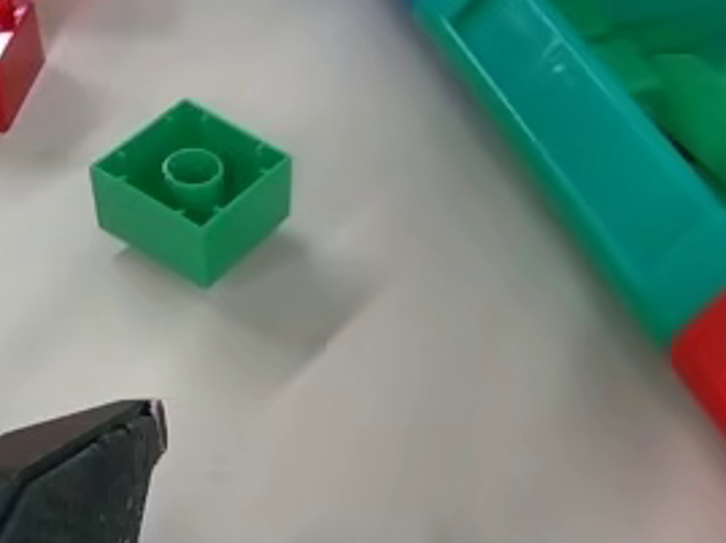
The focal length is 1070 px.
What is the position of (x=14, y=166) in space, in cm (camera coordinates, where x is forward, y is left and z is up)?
(29.3, 9.0, 2.7)

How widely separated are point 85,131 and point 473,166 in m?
0.107

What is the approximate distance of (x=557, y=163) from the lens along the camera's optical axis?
0.825ft

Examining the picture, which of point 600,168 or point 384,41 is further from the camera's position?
point 384,41

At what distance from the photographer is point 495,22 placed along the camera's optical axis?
270 mm

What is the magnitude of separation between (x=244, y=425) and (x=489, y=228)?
88 millimetres

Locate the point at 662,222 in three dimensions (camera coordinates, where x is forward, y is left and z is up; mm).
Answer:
(226, -65, 11)

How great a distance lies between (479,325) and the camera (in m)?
0.264

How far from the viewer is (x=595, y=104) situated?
0.244 meters

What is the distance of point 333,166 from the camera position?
0.300 m

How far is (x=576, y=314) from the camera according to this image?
0.875ft

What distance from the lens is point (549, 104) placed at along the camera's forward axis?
10.01 inches

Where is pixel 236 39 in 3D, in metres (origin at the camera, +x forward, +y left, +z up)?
(0.337, 0.037, 0.070)

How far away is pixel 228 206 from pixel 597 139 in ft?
0.285

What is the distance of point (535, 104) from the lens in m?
0.257

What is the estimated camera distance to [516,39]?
0.264 metres

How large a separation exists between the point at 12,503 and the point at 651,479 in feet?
0.610

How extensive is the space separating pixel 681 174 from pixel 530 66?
0.052 metres

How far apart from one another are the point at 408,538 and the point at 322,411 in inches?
1.50
